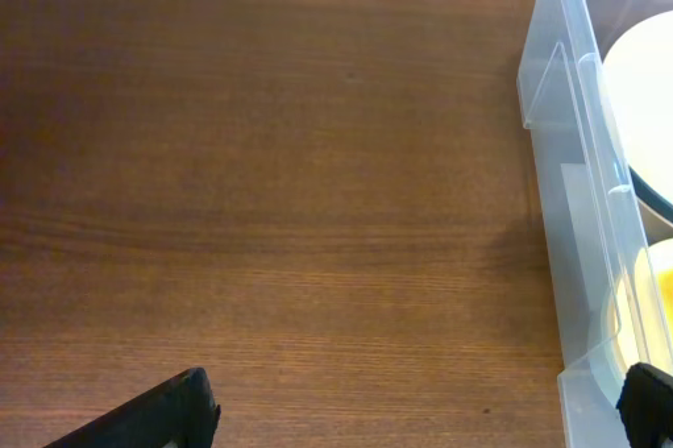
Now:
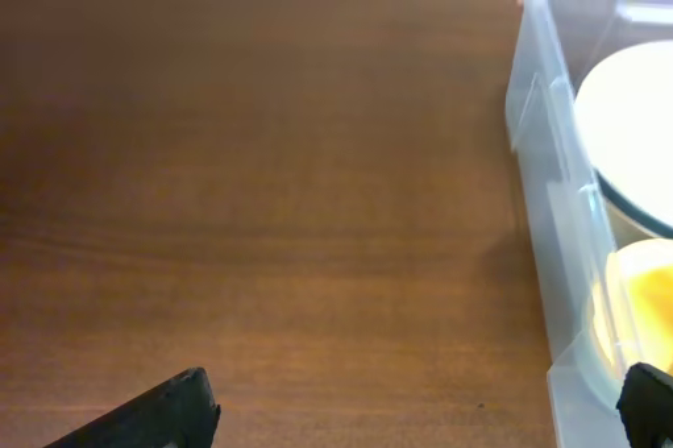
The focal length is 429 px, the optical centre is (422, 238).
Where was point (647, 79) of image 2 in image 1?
out of view
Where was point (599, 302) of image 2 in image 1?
[628, 322]
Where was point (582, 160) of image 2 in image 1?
[614, 152]
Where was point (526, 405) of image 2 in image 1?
[534, 410]
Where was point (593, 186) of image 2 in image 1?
[628, 186]
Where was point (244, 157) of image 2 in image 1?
[230, 133]
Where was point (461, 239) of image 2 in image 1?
[467, 227]
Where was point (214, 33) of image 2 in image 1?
out of view
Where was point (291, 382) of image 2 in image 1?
[284, 385]
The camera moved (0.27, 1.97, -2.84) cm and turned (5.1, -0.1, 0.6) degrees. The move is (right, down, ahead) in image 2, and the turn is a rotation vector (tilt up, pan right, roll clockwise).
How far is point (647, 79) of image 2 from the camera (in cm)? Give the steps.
In image 1: out of view, so can't triangulate
Depth ≈ 38.2 cm
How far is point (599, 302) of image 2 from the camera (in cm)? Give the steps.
In image 1: (628, 322)
Lens distortion: small
With the camera's turn undone = (628, 322) rotated by (-5.1, 0.1, -0.6) degrees = (634, 360)
Disparity in y = 360 - 302 = 58 px
Pixels from centre = 360 - 238 = 122 px
Depth = (focal length * move down - pixels from centre * move ahead) / disparity = (429 * 1.97 - 122 * (-2.84)) / 58 = (845.13 - (-346.48)) / 58 = 1191.61 / 58 = 20.5 cm
